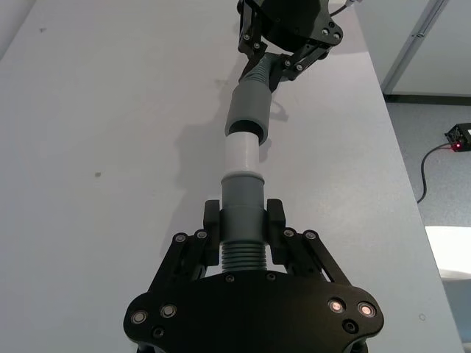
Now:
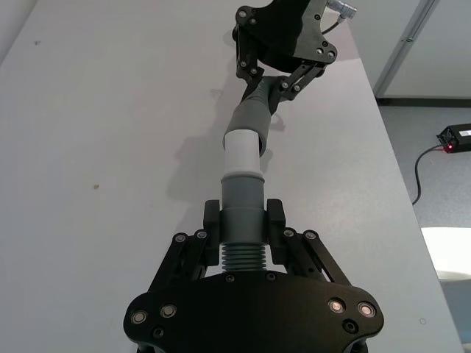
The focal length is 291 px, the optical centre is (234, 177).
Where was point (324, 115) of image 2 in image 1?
[329, 108]
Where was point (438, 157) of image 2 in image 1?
[446, 155]
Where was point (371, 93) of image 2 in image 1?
[378, 86]
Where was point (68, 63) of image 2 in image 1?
[71, 50]
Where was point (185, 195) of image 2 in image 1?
[185, 186]
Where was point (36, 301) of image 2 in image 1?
[33, 287]
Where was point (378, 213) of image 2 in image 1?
[381, 209]
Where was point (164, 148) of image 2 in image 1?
[165, 138]
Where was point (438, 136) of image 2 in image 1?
[446, 134]
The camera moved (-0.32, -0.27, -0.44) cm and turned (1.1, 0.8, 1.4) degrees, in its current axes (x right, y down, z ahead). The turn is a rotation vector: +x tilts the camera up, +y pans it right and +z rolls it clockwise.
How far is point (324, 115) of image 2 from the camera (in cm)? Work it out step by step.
Match in image 1: (329, 108)
Lens distortion: small
With the camera's turn undone = (329, 108) rotated by (-1.1, -0.8, -1.4) degrees = (322, 112)
Parallax in y = 112 - 115 = -3 px, too small to triangulate
Depth ≈ 35.8 cm
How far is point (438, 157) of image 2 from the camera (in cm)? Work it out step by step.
Match in image 1: (446, 155)
Lens distortion: small
With the camera's turn undone = (446, 155) rotated by (-1.1, -0.8, -1.4) degrees = (439, 156)
Parallax in x = 439 - 438 = 1 px, too small to triangulate
Depth ≈ 134.3 cm
